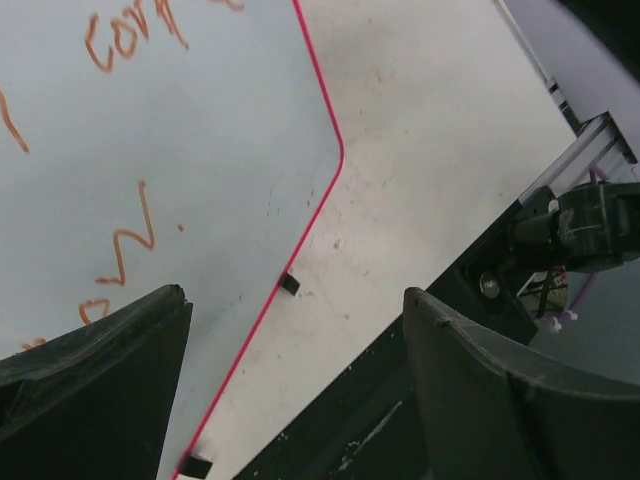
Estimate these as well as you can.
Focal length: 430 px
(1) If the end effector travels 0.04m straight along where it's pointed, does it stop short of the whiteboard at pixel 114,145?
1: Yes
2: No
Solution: 1
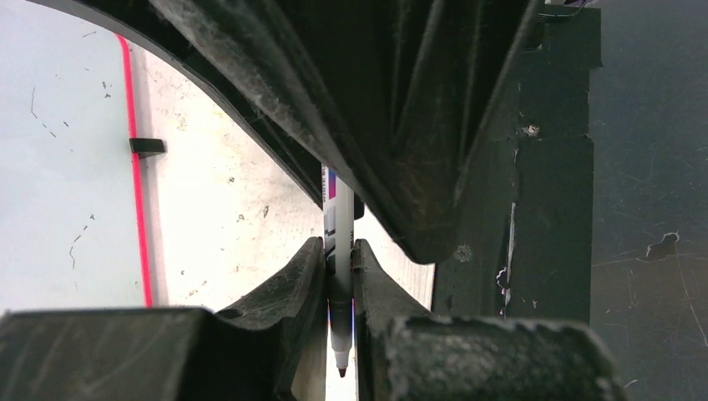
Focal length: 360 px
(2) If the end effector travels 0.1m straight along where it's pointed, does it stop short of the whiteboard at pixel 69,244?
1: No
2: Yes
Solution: 1
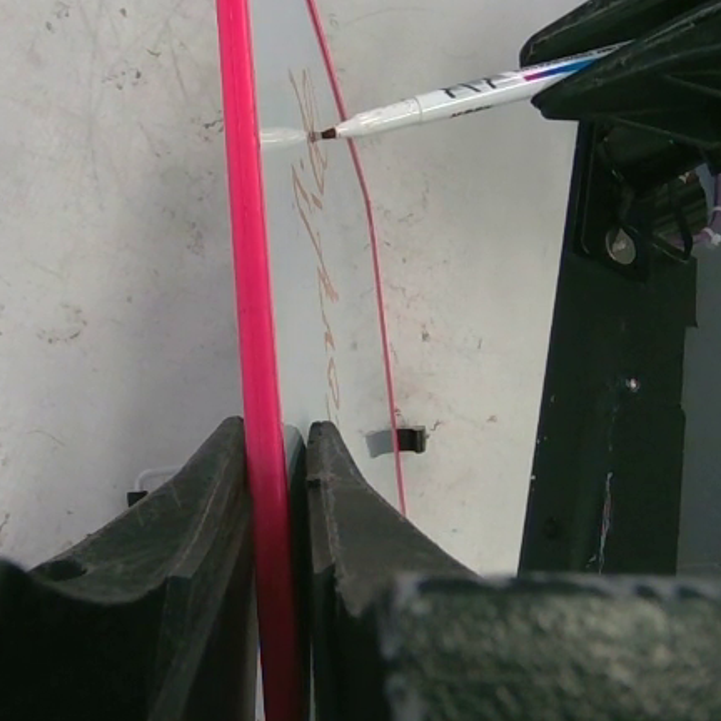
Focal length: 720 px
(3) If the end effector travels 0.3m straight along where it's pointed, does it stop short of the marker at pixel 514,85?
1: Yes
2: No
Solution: 2
